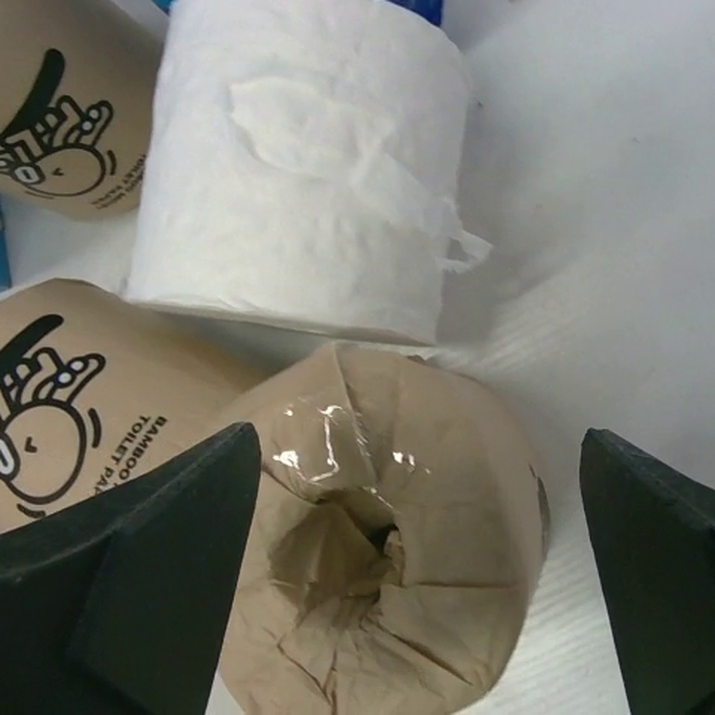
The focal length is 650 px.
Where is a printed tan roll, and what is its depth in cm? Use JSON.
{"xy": [73, 391], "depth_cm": 21.8}
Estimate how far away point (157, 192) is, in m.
0.20
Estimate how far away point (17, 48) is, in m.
0.23
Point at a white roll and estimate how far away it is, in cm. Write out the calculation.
Pixel: (301, 231)
Edge pixels: (154, 137), (456, 183)
Apparent size = √((456 - 154)² + (183 - 137)²) = 305 px
Physical size ≈ 9.7 cm
Depth = focal length × physical size / apparent size = 650 × 9.7 / 305 = 20.7 cm
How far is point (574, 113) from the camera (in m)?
0.27
